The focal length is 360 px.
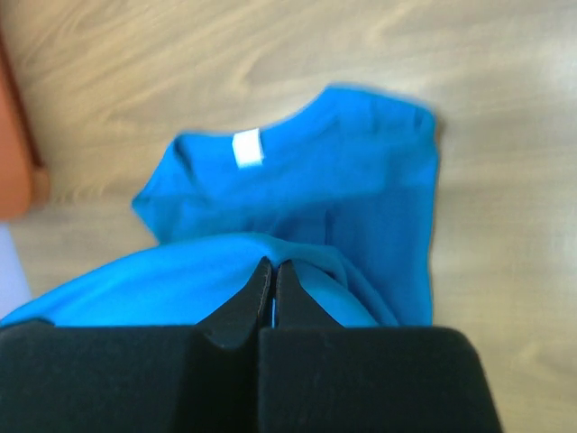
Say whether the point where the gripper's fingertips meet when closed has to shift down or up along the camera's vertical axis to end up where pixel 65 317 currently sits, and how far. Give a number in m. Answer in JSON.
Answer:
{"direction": "down", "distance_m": 0.047}

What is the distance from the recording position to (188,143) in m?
0.31

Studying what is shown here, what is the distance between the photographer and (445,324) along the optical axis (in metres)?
0.24

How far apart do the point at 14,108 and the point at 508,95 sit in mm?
531

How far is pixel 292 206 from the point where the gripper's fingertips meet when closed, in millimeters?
131

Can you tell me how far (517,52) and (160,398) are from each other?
22.6 centimetres

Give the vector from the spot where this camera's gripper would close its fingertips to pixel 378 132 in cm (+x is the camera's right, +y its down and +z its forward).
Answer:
(6.3, -7.5, 8.0)

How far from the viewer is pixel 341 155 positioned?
0.807ft

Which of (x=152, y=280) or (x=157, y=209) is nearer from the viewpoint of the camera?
(x=152, y=280)

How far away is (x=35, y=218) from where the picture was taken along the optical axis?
524 mm

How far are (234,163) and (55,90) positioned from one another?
0.27 meters

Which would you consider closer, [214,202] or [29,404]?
[29,404]

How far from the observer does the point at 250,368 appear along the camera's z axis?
0.05 meters

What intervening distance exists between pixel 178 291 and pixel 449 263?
172mm

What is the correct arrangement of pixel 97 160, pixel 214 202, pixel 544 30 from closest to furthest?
pixel 544 30
pixel 214 202
pixel 97 160

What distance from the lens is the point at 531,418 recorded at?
0.23m

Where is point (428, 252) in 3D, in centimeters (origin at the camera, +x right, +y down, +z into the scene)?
(9.2, 2.3, 23.7)

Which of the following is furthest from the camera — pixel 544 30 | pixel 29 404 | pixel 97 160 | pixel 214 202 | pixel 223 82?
pixel 97 160

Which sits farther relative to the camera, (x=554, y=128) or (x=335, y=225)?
(x=335, y=225)

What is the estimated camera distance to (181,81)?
1.002ft

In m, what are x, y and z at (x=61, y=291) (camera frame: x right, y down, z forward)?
(-0.155, 0.050, 0.237)

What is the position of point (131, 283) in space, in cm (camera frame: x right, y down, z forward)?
(-9.8, 4.0, 21.5)

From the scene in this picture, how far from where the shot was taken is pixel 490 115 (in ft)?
0.65

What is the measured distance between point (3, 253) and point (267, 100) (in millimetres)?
633

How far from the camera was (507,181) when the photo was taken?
20.2cm

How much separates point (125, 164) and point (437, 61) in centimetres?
31.6

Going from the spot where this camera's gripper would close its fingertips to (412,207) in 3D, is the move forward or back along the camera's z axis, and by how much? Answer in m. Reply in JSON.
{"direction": "forward", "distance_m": 0.082}
